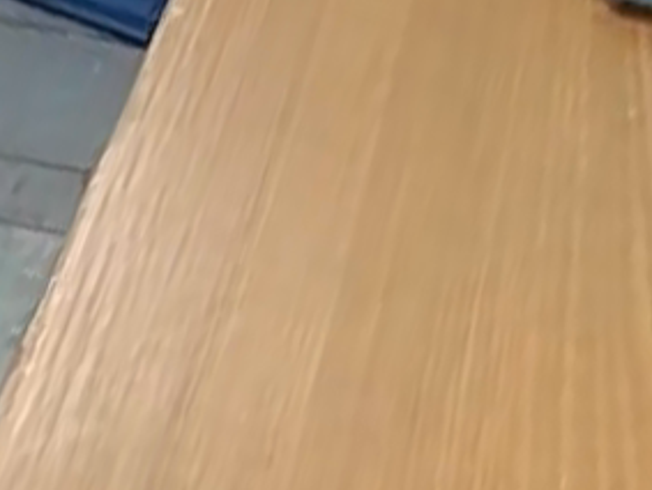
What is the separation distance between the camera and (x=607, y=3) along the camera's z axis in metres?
0.511

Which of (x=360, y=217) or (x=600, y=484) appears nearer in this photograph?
(x=600, y=484)

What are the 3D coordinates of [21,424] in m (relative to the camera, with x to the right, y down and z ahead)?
(-0.066, 0.039, 0.339)

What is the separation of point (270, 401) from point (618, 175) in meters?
0.135

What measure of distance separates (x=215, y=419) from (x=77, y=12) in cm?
163.6

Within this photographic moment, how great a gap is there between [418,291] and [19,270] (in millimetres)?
1235

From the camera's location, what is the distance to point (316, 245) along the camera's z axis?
39.2 cm

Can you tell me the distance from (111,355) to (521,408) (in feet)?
0.307

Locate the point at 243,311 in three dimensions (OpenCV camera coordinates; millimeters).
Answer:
(-20, 16, 371)

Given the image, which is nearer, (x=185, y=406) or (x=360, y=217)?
(x=185, y=406)

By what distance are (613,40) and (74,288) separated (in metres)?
0.211

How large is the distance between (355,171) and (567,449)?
101 millimetres

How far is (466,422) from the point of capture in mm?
359

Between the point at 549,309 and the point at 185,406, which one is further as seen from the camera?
the point at 549,309

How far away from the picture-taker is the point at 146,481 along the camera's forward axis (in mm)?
329

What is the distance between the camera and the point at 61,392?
347mm

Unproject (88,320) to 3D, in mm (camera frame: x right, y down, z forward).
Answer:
(-55, 18, 361)

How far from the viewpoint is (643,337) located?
1.265 ft

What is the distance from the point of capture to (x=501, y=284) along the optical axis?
0.395 metres

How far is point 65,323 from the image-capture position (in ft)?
1.183

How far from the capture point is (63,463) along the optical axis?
330mm
